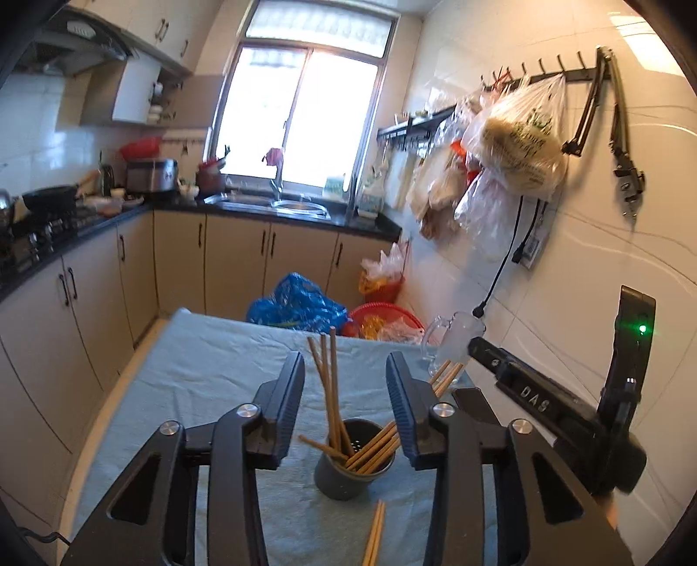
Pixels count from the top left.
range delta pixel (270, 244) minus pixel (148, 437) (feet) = 4
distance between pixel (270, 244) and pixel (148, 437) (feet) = 4
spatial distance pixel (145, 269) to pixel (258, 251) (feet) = 2
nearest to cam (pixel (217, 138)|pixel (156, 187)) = pixel (156, 187)
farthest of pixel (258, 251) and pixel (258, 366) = pixel (258, 251)
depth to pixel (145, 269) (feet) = 4
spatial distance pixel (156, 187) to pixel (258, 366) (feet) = 4
